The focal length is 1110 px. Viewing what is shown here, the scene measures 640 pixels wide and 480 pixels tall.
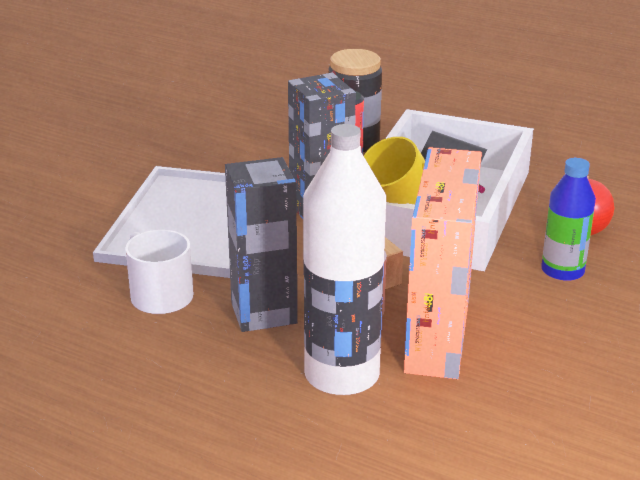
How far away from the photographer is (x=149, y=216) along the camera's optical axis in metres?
1.600

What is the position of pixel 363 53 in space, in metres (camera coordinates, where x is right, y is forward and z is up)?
(0.068, 1.748, 0.293)

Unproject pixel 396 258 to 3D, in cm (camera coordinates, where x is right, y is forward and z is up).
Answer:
(9.8, 142.9, -2.4)

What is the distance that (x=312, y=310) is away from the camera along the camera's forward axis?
122.3cm

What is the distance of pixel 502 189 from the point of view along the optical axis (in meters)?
1.522

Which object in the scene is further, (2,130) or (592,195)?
(2,130)

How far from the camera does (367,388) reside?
1.272 m

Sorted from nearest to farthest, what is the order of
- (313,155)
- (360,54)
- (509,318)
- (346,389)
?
(346,389) < (509,318) < (313,155) < (360,54)

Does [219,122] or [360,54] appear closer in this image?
[360,54]

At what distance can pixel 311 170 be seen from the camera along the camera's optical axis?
60.34 inches

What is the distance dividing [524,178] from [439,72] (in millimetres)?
436

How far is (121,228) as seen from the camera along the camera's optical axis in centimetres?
157.1

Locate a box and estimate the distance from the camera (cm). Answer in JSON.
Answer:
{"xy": [441, 262], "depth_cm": 120.9}

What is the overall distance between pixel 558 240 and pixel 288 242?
36.8 centimetres

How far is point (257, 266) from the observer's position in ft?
4.335

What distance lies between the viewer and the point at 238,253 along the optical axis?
1305 mm

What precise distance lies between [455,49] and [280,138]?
51.0 centimetres

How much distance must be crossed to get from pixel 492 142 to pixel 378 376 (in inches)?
21.84
